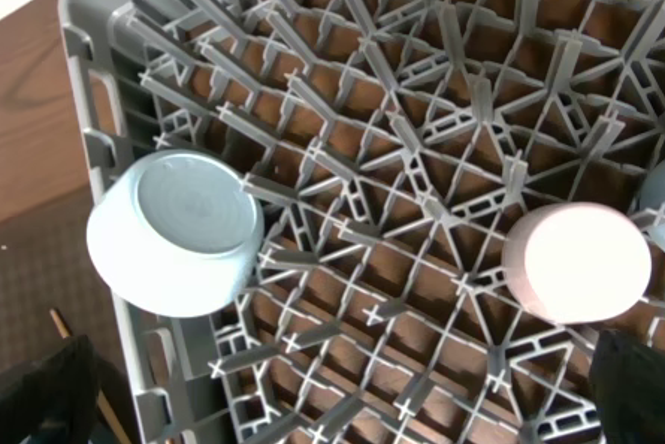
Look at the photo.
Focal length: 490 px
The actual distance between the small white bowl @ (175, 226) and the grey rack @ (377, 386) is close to 185 millimeters.
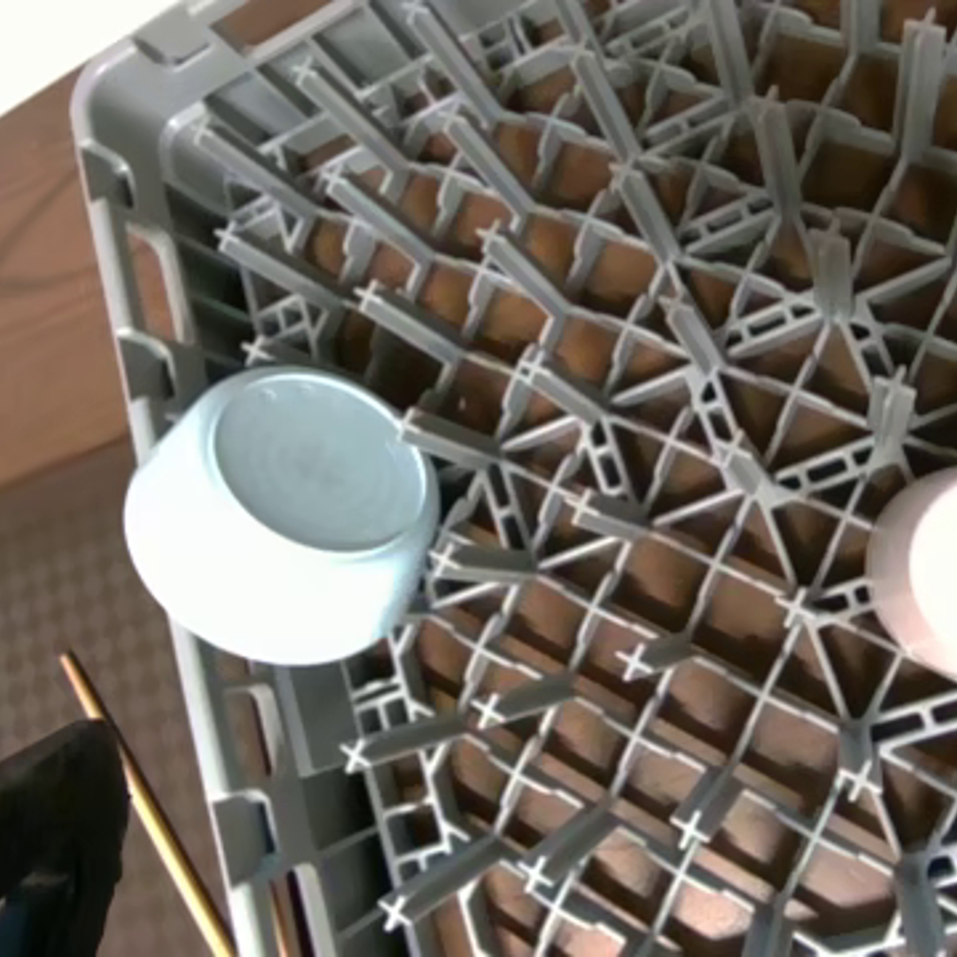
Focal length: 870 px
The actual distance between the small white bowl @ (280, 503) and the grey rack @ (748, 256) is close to 217 millimeters.
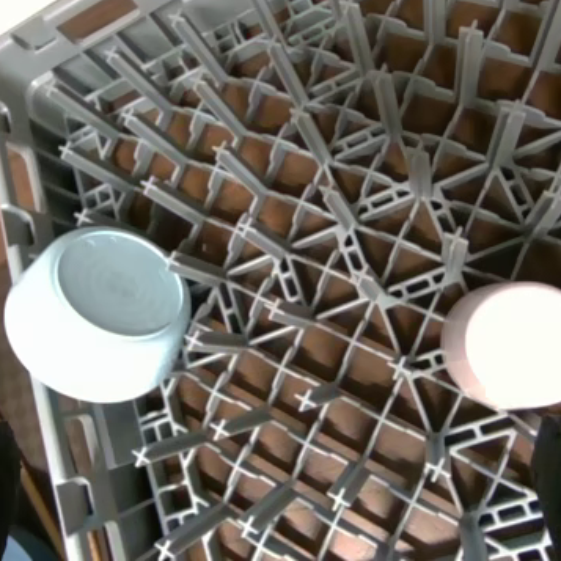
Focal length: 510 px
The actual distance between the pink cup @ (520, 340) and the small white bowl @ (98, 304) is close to 228 millimeters.
